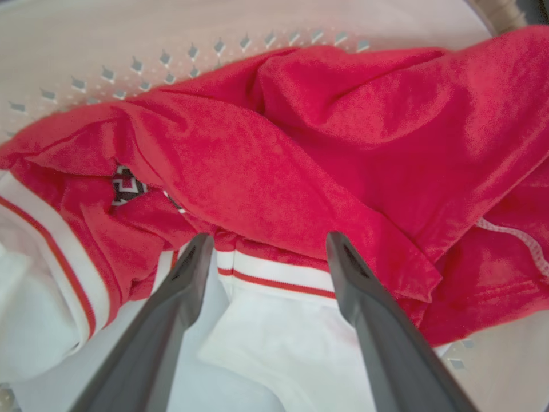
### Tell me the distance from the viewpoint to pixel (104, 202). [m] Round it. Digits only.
0.15

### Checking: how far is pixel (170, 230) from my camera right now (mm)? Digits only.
154

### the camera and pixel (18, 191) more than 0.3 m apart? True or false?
False.

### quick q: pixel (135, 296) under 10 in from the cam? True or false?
True.

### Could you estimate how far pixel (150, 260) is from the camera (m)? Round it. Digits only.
0.16

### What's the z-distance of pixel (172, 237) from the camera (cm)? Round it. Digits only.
15

